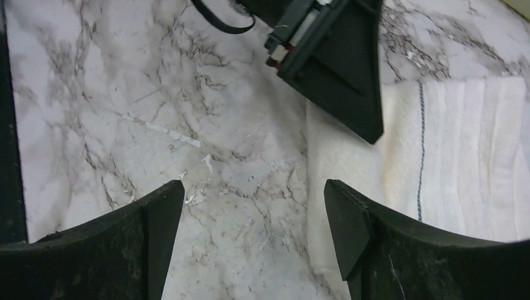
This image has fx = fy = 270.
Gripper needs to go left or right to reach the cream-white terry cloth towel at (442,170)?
right
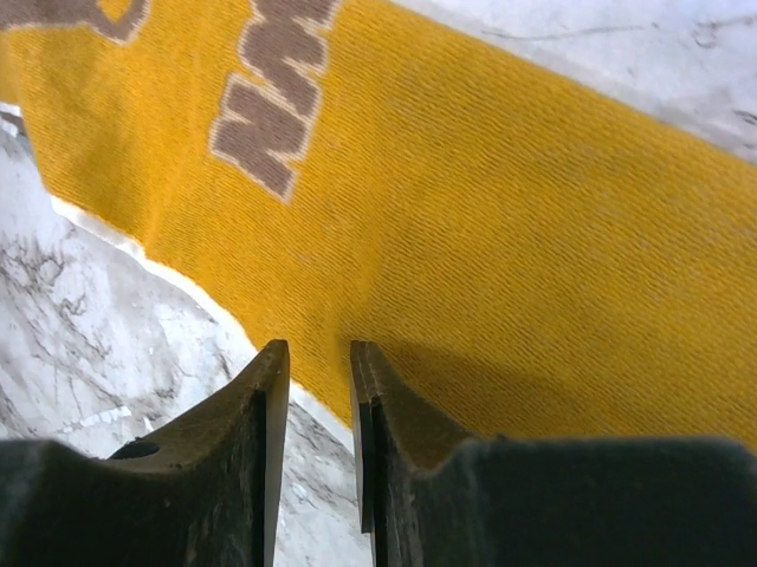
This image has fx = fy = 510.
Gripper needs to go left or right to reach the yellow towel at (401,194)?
right
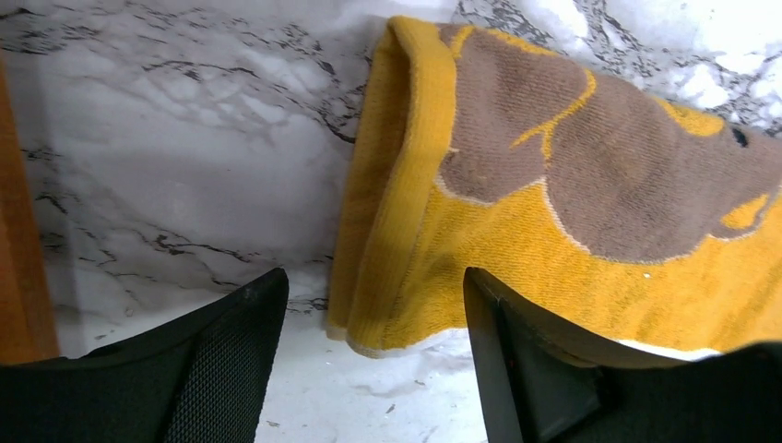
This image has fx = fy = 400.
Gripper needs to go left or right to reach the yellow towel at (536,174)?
right
